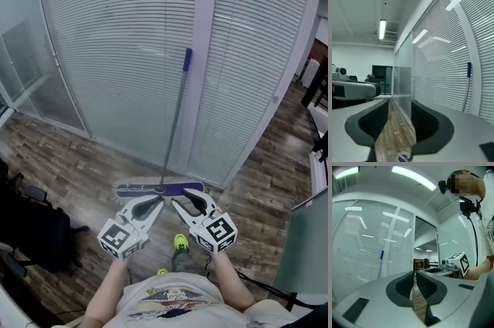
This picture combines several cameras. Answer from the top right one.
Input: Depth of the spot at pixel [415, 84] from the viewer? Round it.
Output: About 170 cm
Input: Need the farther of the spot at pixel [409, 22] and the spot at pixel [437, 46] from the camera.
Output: The spot at pixel [409, 22]
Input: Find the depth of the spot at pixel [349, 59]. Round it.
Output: About 303 cm
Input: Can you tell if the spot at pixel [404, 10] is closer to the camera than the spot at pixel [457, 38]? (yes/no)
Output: No
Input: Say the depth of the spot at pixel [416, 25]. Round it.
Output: About 148 cm
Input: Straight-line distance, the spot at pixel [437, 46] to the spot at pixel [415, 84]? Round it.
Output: About 96 cm
